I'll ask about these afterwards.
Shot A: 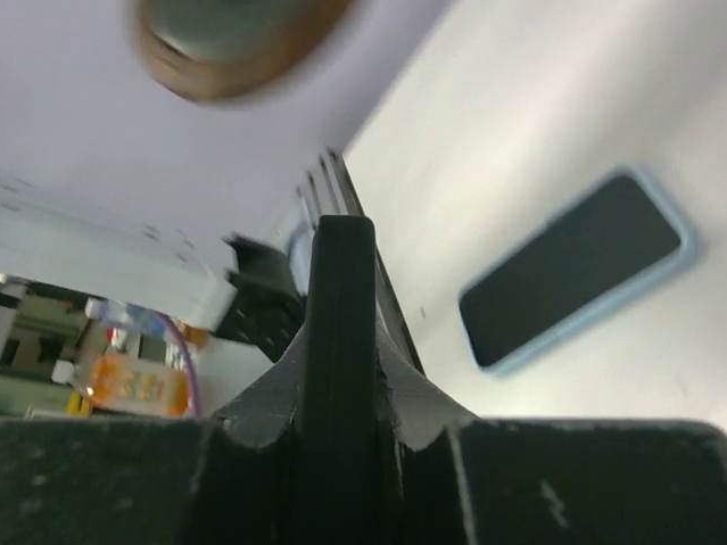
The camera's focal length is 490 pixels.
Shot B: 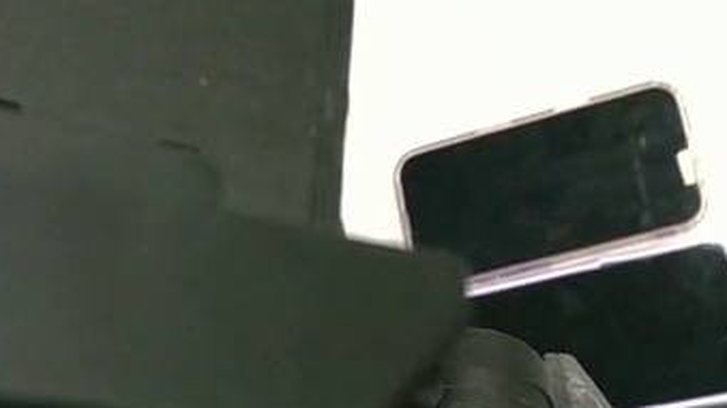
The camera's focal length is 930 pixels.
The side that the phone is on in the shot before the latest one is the right.
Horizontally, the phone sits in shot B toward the right.
